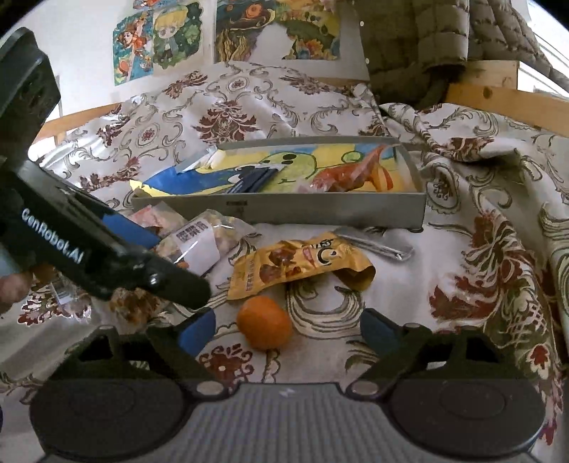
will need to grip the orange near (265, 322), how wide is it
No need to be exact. About 29 mm.
